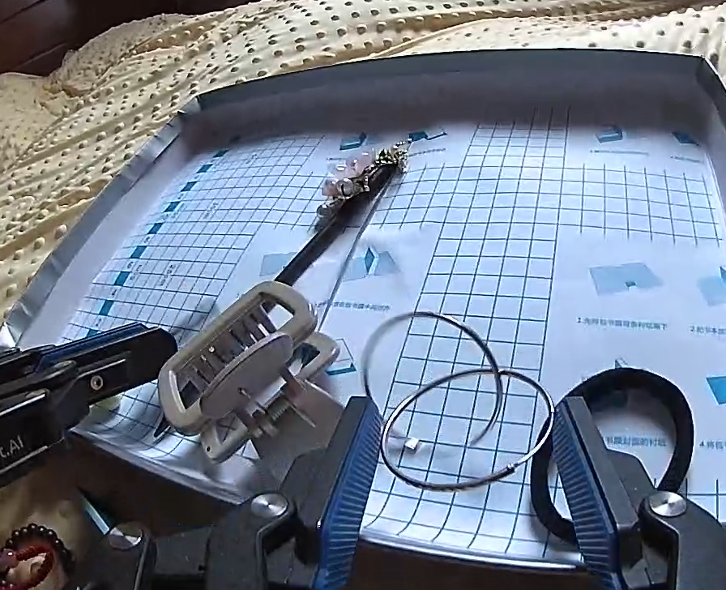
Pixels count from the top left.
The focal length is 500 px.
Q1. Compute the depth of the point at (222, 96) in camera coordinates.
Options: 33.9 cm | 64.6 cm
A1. 33.9 cm

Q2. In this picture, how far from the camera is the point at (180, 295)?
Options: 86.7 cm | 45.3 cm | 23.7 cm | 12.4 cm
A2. 23.7 cm

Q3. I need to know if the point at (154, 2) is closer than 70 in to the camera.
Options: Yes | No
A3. Yes

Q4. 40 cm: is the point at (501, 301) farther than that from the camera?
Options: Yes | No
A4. No

